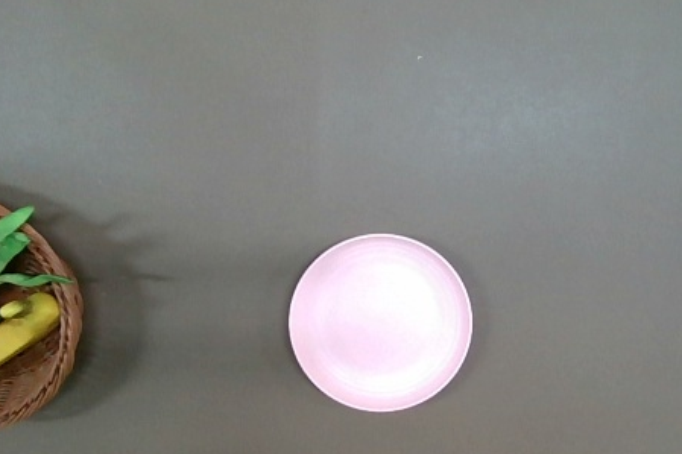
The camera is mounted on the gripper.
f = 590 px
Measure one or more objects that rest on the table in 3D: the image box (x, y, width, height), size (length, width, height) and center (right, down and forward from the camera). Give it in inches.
pink plate: [289, 234, 183, 177]; [7.6, 7.4, 0.7]; [1.7, 4.2, 25.2] in

